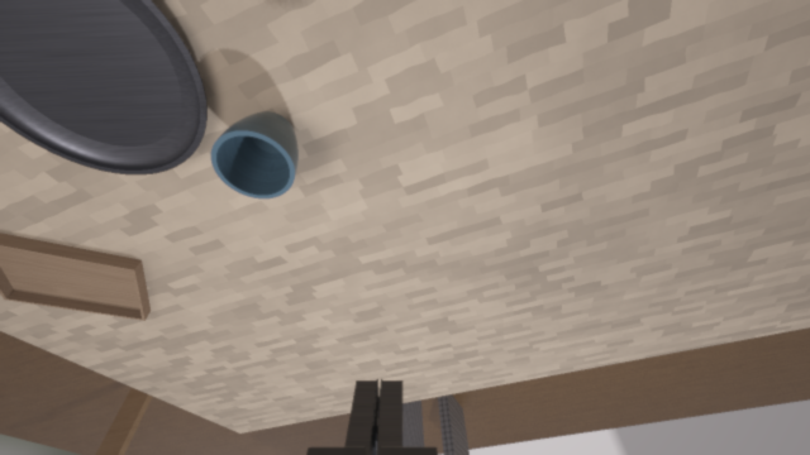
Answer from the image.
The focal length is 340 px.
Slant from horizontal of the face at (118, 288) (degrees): 0
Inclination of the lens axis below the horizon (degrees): 47
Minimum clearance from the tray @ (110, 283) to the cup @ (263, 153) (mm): 176
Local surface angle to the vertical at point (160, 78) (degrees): 90
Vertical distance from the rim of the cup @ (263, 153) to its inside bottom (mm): 41
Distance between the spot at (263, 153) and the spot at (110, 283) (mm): 239
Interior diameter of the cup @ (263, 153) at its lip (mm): 42
